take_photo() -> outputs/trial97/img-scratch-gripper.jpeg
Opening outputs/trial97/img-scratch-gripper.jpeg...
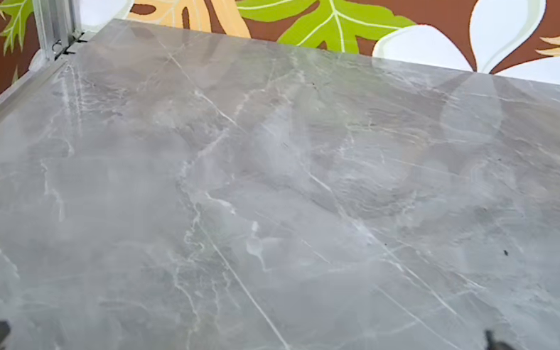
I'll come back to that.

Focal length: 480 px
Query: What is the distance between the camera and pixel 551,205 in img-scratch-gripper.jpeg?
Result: 36.7 cm
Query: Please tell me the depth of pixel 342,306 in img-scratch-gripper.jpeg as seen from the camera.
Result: 28.2 cm
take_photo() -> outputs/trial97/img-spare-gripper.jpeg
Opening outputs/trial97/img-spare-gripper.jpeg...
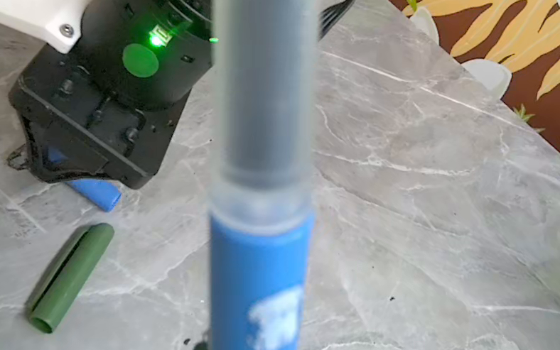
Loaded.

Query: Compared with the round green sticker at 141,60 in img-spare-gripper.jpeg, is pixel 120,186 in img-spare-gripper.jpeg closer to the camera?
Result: no
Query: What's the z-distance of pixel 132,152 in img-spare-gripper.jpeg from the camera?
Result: 19.7 cm
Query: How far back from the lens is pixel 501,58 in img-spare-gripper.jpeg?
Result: 67.6 cm
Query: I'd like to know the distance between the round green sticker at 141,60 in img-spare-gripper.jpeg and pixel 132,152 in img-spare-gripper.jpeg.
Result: 3.8 cm
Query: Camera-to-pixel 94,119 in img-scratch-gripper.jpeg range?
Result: 38.3 cm
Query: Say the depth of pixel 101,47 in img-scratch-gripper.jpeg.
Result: 47.5 cm
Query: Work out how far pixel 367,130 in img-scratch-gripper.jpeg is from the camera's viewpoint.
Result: 41.1 cm
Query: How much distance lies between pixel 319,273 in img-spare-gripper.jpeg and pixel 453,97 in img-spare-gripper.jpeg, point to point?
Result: 34.1 cm
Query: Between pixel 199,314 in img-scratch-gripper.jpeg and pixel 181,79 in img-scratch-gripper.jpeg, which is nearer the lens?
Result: pixel 199,314 in img-scratch-gripper.jpeg
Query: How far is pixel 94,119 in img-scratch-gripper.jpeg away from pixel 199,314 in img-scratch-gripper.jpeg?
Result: 19.5 cm
